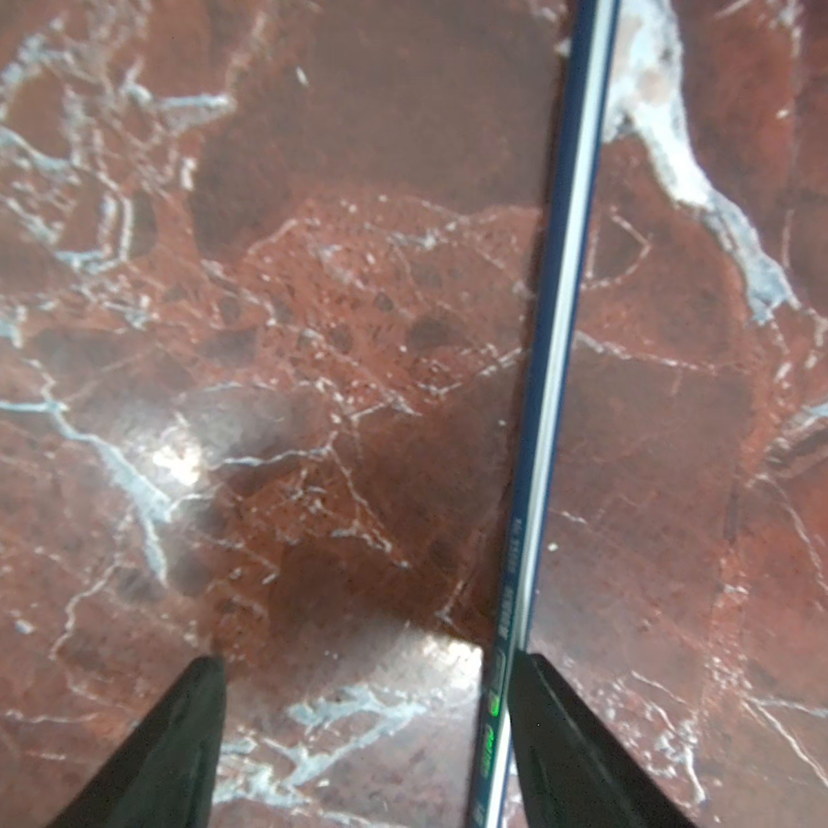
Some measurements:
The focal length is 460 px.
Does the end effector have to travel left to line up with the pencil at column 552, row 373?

No.

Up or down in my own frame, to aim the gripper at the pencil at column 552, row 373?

up

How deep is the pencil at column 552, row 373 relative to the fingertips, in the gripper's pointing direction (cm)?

2.0

